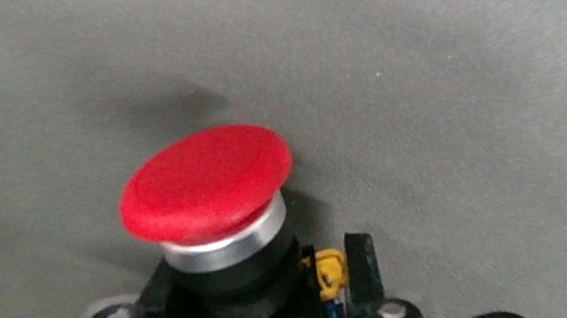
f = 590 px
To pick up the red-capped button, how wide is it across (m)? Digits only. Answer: 0.039
